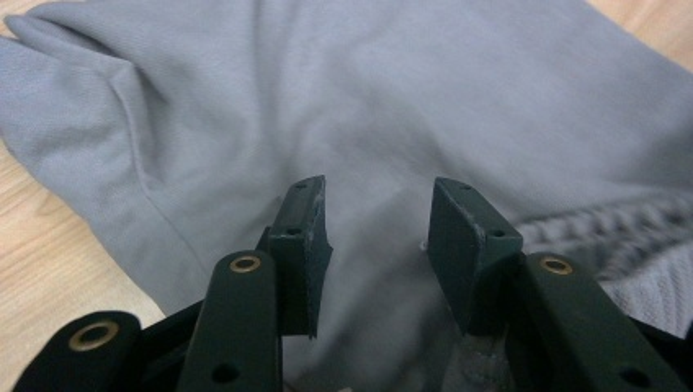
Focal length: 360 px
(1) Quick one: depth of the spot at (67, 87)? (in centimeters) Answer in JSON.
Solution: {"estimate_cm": 10.2}
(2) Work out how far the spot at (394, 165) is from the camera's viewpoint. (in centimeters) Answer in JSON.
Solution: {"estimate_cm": 11.6}
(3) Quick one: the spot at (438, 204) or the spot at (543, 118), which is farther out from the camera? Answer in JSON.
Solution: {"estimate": "spot at (543, 118)"}
